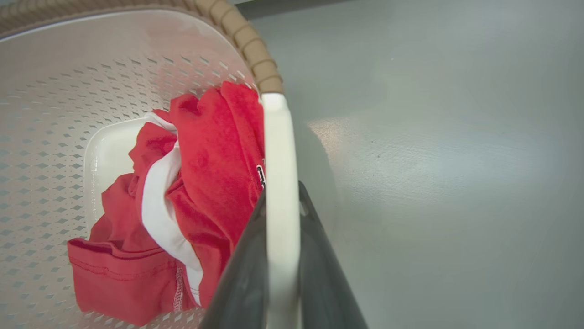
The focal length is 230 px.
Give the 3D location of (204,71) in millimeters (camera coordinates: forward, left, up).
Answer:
(154, 60, 63)

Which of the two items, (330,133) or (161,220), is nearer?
(161,220)

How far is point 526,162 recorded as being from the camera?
7.19 inches

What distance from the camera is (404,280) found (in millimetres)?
199

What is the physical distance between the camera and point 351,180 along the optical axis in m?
0.21

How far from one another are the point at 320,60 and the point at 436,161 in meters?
0.14

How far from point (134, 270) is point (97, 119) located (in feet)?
0.51

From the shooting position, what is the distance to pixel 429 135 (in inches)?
7.76

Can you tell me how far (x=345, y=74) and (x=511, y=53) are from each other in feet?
0.47

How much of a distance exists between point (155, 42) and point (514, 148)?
281mm

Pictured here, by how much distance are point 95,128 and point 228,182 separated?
18.2 cm

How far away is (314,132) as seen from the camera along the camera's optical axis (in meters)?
0.21

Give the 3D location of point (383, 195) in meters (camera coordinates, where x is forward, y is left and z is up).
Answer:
(0.204, -0.084, -0.030)

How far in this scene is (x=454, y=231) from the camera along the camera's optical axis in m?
0.19

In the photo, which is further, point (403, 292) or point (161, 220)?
point (403, 292)

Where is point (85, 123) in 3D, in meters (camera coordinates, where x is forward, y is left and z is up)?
(0.217, 0.205, 0.039)

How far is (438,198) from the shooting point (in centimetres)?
19.5

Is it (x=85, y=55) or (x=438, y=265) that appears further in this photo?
(x=438, y=265)

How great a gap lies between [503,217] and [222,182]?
0.23 meters

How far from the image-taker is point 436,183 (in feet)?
0.64

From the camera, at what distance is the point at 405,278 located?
0.653 ft
